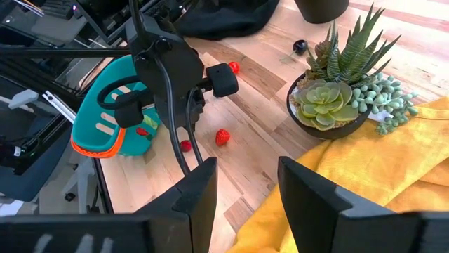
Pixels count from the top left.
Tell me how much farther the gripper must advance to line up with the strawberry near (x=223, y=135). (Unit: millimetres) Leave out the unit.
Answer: 257
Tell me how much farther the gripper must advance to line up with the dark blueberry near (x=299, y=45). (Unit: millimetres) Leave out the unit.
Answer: 320
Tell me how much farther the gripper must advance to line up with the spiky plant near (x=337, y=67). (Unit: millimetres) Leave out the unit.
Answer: 161
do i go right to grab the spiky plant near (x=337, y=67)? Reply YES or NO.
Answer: YES
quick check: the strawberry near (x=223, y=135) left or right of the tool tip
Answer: left
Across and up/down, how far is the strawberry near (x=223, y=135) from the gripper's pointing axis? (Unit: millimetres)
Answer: left: 21, down: 93
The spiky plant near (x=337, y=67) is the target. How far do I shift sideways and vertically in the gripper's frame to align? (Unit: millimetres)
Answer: right: 109, up: 30
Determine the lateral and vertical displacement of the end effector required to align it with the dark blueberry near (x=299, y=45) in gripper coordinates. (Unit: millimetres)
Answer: right: 111, up: 50
